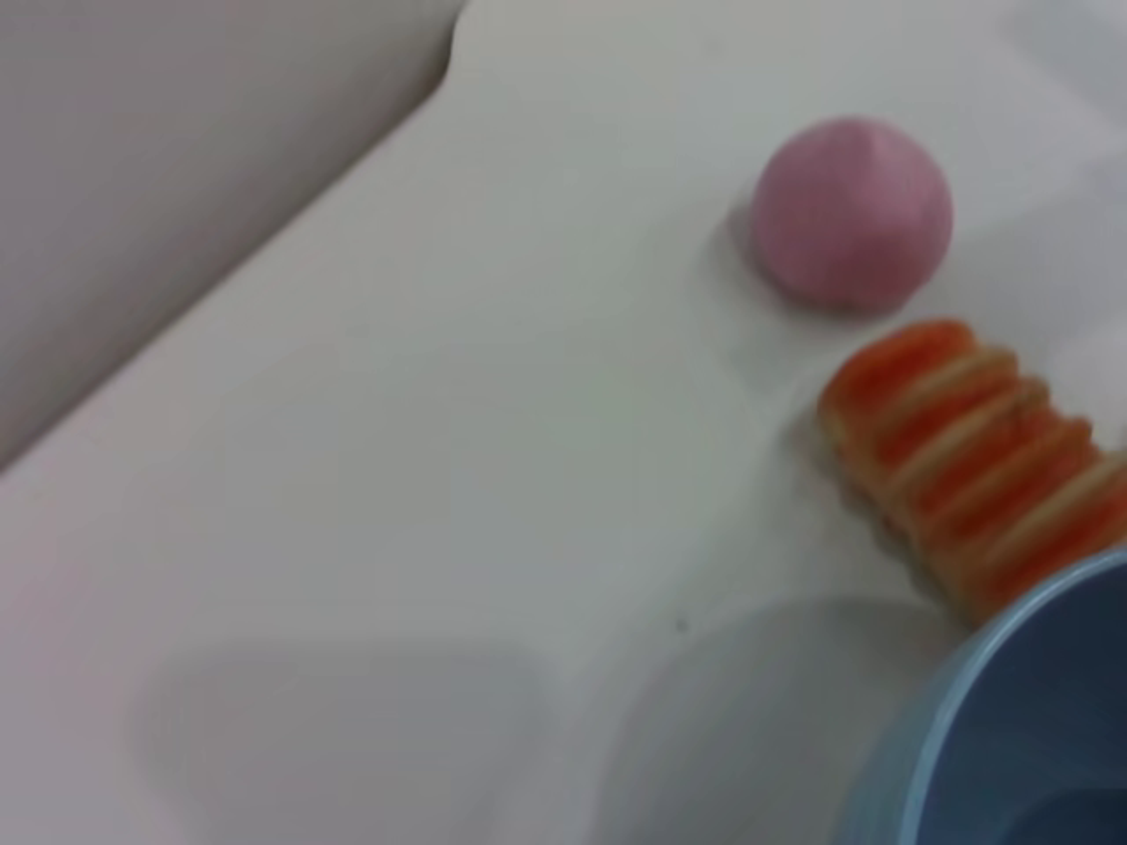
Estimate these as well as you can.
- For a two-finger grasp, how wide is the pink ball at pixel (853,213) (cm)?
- About 6 cm
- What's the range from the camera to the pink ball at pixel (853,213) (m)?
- About 0.34 m
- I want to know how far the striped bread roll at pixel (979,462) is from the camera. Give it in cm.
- About 29 cm
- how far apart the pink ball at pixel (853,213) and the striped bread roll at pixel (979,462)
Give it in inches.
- About 4 in
